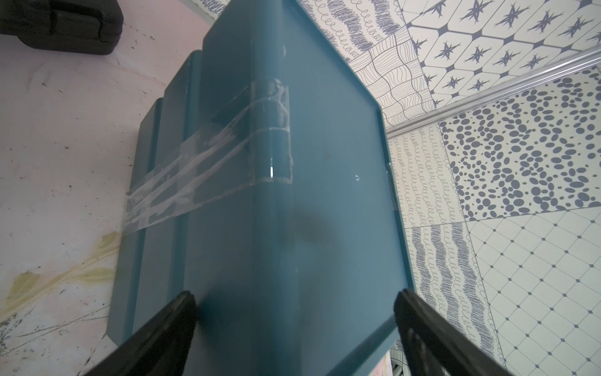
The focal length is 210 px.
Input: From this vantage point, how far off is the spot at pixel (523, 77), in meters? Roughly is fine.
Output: approx. 0.59 m
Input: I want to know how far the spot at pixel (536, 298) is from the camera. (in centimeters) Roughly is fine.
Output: approx. 51 cm
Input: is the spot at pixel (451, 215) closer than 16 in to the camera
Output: no
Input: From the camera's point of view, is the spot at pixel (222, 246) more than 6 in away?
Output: no
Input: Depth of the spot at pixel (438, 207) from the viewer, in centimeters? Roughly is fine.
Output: approx. 68 cm
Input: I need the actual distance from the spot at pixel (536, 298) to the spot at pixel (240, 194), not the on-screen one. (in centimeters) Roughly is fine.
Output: approx. 78 cm
